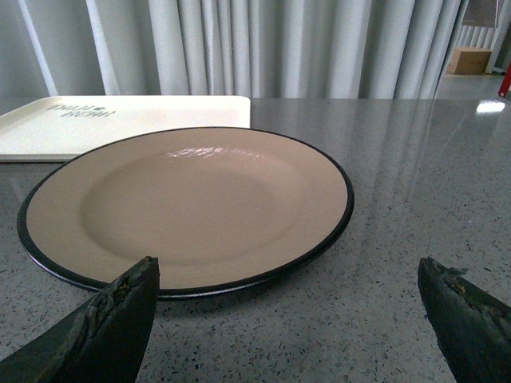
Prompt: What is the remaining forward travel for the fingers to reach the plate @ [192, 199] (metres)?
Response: 0.161 meters

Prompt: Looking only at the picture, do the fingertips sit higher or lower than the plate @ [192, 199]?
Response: lower

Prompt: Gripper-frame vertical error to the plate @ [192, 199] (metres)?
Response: down 0.072 meters

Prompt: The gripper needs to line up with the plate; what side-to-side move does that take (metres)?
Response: left 0.064 meters

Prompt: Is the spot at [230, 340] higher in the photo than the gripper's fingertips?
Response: no

